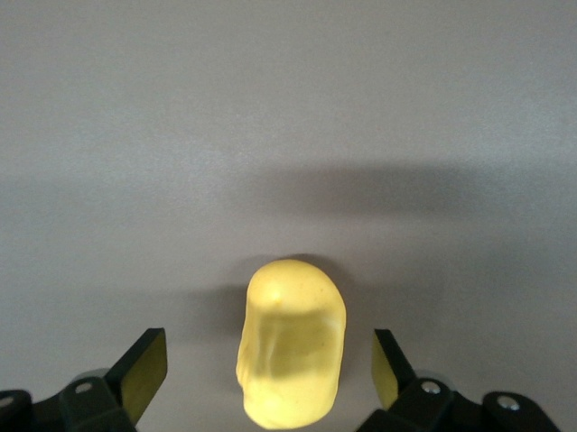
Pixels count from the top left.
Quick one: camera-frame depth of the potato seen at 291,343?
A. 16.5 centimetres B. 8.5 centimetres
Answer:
A
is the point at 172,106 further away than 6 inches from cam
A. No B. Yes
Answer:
B
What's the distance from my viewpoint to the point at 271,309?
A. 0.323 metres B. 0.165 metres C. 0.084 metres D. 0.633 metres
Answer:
B
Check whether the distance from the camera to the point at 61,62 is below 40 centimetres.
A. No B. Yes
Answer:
B
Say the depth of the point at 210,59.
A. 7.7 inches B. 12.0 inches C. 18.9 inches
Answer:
A
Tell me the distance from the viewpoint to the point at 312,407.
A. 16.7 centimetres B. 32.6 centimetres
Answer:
A
